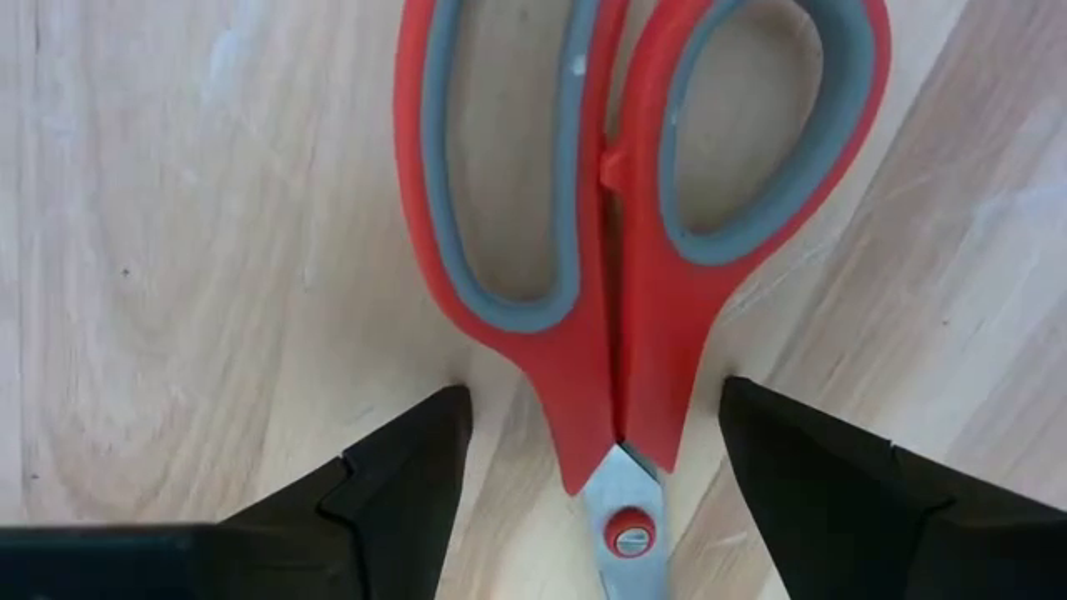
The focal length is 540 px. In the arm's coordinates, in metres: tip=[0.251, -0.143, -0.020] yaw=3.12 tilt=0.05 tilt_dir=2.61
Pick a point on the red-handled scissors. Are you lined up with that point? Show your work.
Red-handled scissors: pixel (609, 359)
Going straight down, the gripper lands at: (588, 399)
Gap right in the picture ≈ 0.002 m
Gap up in the picture ≈ 0.016 m
Picture right, in the arm's axes = (cos(yaw), sin(yaw)) = (cos(3.12), sin(3.12)) = (-1.000, 0.022)
Picture up, in the arm's axes = (-sin(yaw), cos(yaw)) = (-0.022, -1.000)
Move = gap right * picture right + gap up * picture up = 0.002 * (-1.000, 0.022) + 0.016 * (-0.022, -1.000) = (-0.002, -0.016) m
Target = tip + move = (0.251, -0.143) + (-0.002, -0.016) = (0.249, -0.159) m
Distance to move = sqrt((-0.002)^2 + (-0.016)^2) = 0.016 m
Lined up (within 0.02 m)? 0.016 < 0.02, so yes
